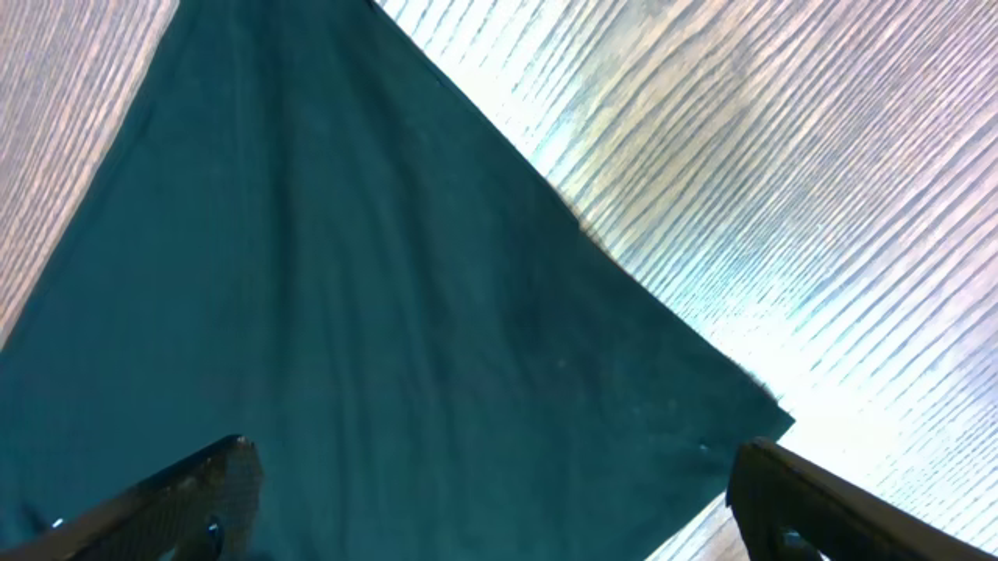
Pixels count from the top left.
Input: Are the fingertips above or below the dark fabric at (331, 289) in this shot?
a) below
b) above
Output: a
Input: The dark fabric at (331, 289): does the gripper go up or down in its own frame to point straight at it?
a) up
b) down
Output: b
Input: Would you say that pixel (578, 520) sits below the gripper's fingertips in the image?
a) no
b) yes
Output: b
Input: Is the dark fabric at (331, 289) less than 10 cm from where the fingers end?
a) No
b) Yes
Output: a
